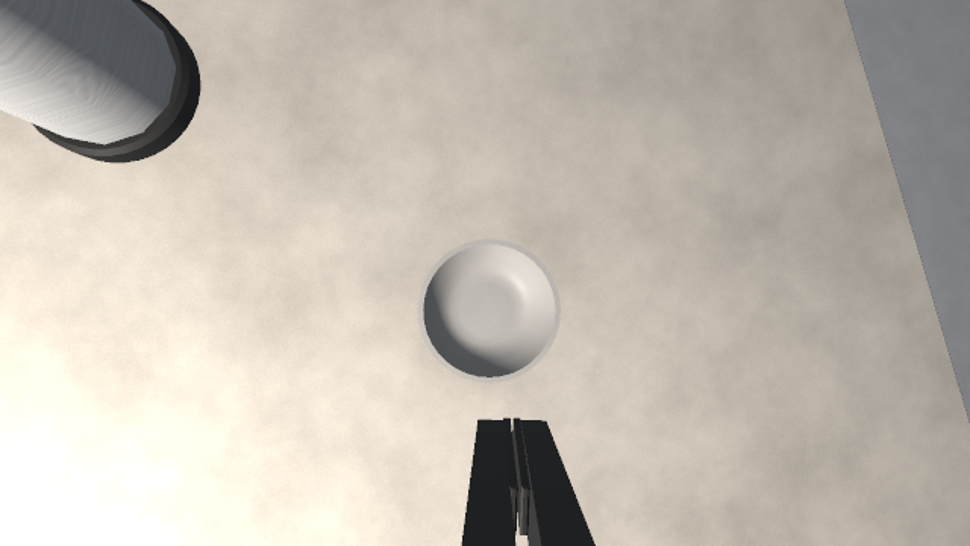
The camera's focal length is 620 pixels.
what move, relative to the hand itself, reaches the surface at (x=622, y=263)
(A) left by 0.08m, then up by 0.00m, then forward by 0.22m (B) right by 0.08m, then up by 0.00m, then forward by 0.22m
B
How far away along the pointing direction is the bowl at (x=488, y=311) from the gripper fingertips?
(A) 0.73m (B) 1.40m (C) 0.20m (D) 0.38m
C
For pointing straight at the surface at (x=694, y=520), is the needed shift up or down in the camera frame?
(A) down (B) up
A
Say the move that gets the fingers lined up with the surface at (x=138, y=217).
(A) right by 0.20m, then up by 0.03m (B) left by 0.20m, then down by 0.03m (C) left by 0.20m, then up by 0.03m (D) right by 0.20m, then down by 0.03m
C
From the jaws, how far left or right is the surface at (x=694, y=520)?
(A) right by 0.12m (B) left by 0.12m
A
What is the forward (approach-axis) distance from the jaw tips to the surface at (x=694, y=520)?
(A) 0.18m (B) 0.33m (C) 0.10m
A
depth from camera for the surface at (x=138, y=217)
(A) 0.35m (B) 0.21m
A
